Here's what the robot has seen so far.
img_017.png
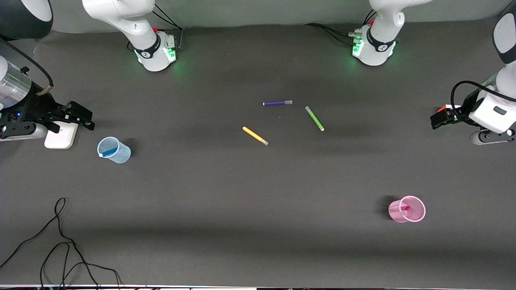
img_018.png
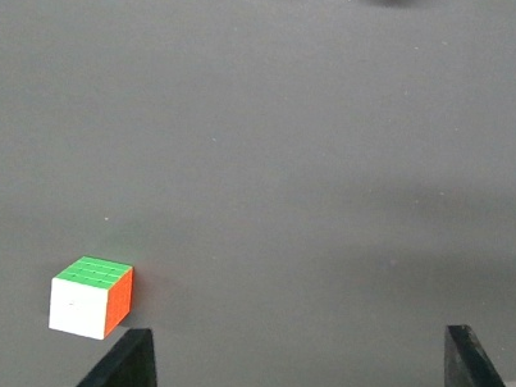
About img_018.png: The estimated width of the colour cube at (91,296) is 8.6 cm.
